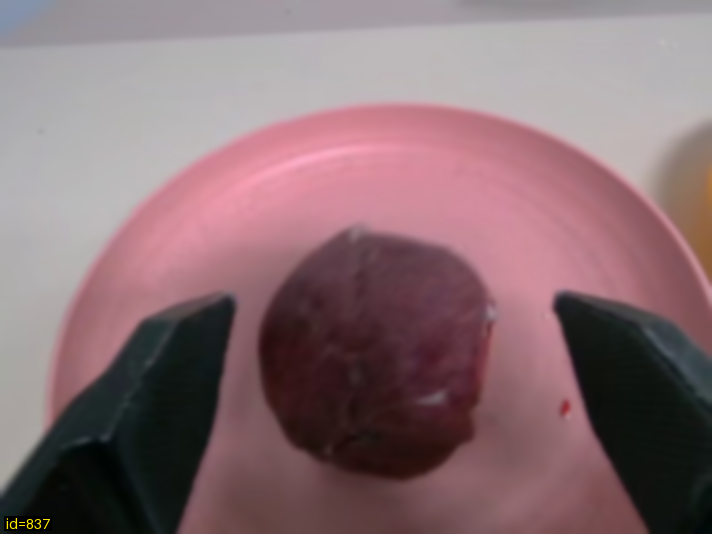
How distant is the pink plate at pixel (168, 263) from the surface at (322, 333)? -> 10.7 cm
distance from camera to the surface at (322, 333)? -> 9.8 cm
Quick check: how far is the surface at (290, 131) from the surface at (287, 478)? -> 15.0 cm
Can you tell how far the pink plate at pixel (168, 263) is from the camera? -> 17.9 cm
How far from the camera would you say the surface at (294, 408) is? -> 9.7 cm
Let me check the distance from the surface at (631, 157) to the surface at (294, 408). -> 19.1 cm
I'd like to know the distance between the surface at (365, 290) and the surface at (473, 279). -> 2.6 cm
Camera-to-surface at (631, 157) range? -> 19.8 cm
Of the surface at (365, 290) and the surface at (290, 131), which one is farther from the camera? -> the surface at (290, 131)
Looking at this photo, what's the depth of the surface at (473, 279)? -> 10.5 cm
